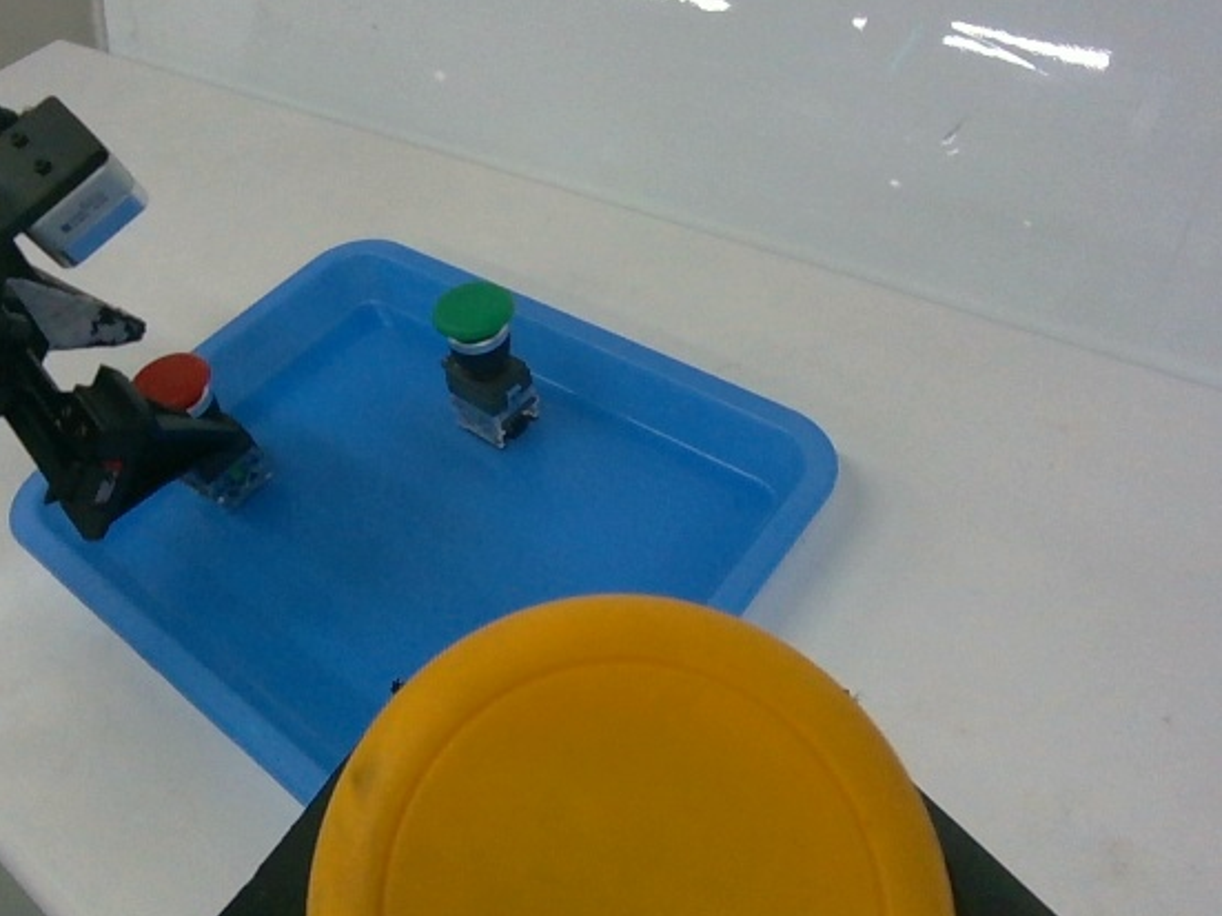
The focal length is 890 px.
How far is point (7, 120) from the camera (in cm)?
31.6
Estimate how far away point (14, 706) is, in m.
0.394
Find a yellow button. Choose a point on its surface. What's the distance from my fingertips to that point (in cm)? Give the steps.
Where the fingertips would meet: pixel (600, 730), depth ≈ 10.1 cm
Yellow button: pixel (630, 828), depth ≈ 6.2 cm
Ahead = object depth − fingertip depth = 6.2 − 10.1 = -3.9 cm
Right of the fingertips ≈ -0.1 cm
Down from the fingertips ≈ -0.2 cm
Distance = √(ahead² + right² + down²) = √((-3.9)² + (-0.1)² + (-0.2)²) = 3.9 cm
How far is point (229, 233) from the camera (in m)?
0.608
